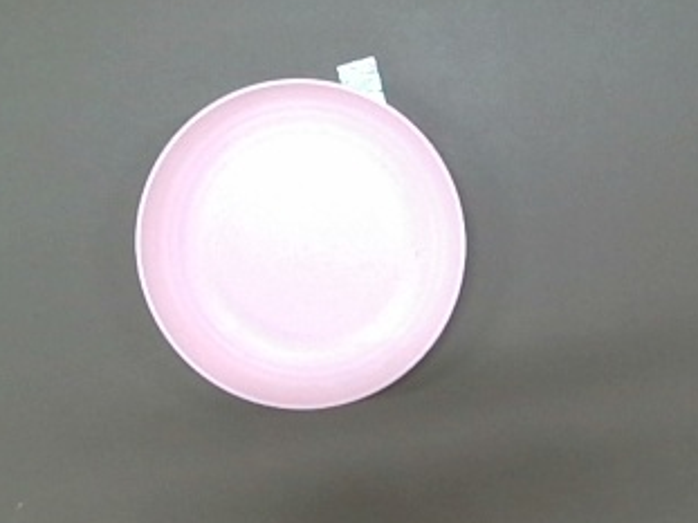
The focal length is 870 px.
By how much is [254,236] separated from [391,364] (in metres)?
0.116

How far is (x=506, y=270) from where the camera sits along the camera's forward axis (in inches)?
21.30

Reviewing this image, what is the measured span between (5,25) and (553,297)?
14.89 inches

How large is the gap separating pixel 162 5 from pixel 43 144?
0.374ft

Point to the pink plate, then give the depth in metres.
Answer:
(301, 243), 0.542 metres

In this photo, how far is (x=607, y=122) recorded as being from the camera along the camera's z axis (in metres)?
0.530

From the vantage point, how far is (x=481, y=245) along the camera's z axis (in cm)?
54.1

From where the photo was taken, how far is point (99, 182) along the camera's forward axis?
21.81 inches

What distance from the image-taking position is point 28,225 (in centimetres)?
55.9

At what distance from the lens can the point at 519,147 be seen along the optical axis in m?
0.535

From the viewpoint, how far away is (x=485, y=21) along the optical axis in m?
0.530

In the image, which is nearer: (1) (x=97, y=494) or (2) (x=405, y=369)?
(2) (x=405, y=369)

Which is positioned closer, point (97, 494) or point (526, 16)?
point (526, 16)

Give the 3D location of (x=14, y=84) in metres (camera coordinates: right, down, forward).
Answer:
(-0.206, -0.109, 0.552)

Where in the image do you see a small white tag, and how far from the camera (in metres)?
(362, 79), 0.538 metres

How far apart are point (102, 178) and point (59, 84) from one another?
0.063 metres

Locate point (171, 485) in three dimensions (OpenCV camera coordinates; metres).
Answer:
(-0.115, 0.146, 0.567)

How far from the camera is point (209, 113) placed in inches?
20.64
